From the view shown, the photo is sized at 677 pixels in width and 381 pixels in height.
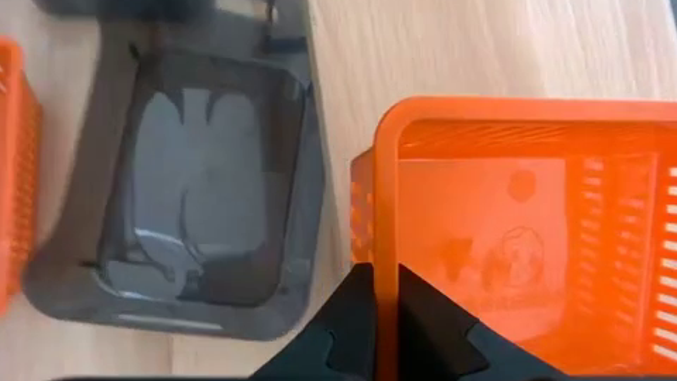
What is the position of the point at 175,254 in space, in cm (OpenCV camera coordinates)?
(-11.0, 4.3, 30.9)

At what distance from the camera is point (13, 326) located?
280 millimetres

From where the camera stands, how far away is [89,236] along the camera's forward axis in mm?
299

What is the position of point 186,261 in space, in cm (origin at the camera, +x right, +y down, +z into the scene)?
(-10.3, 4.8, 30.9)

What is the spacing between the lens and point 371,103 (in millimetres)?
194

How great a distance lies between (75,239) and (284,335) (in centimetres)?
15.1

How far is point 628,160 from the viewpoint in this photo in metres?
0.176

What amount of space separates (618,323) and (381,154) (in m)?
0.146

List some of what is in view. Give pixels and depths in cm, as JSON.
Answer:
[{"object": "orange basket", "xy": [571, 227], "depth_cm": 17.7}]

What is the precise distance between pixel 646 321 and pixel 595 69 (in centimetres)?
12.3

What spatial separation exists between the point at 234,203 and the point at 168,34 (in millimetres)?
133

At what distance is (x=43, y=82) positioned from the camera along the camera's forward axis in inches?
12.22

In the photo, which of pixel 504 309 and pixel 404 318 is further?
pixel 504 309

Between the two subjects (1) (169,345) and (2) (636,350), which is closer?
(2) (636,350)

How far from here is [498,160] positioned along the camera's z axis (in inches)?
6.86

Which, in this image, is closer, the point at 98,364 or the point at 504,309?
the point at 504,309

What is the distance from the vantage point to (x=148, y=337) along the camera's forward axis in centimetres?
29.6

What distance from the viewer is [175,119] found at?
0.325m
